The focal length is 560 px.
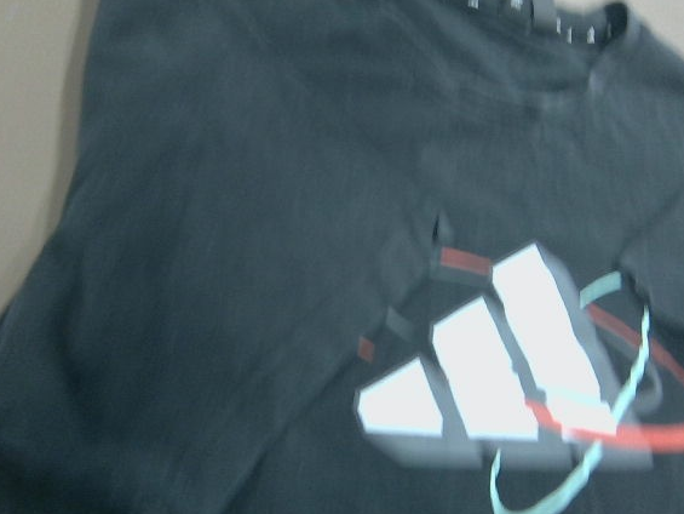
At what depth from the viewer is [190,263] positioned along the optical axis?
0.769ft

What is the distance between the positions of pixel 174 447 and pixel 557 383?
7.29 inches

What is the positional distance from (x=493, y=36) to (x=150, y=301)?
0.833ft

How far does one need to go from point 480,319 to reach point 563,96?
0.162 m

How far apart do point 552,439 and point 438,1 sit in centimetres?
25.0

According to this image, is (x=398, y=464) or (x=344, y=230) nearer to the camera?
(x=398, y=464)

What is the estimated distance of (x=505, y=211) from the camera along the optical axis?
30.6 cm

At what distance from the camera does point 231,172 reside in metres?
0.254

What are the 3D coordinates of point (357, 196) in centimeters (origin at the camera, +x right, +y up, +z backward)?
(0.8, 2.9, -27.5)

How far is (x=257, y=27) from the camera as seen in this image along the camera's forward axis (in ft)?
0.928

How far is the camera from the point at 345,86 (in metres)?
0.292

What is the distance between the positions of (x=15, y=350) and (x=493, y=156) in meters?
0.247

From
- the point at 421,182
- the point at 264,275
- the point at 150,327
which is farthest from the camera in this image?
the point at 421,182

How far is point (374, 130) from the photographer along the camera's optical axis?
0.951 ft

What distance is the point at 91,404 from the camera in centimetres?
20.3

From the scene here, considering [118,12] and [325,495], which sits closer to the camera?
[325,495]

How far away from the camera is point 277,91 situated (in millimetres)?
276

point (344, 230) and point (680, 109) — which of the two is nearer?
point (344, 230)

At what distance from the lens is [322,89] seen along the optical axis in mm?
286

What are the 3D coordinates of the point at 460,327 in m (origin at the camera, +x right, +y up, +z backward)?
(0.057, -0.034, -0.273)

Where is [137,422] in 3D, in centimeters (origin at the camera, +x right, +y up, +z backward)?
(-7.5, -6.1, -20.5)

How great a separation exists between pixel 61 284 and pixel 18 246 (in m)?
0.022

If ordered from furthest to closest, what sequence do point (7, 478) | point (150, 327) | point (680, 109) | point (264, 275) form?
point (680, 109)
point (264, 275)
point (150, 327)
point (7, 478)
